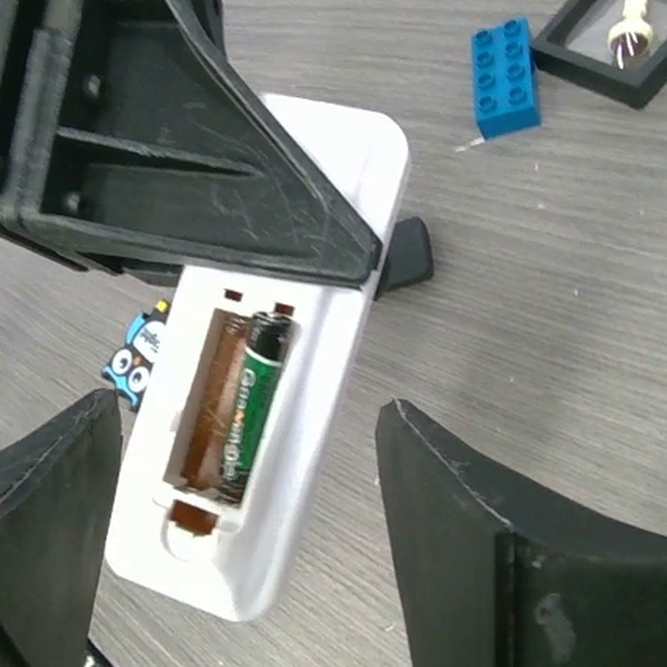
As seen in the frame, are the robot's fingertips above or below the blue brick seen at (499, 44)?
below
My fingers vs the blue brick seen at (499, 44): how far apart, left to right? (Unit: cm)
right by 13.8 cm
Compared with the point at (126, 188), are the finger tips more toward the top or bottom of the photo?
bottom
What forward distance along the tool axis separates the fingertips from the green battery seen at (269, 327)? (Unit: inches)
1.0 in
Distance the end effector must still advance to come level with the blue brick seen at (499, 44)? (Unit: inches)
11.5 in
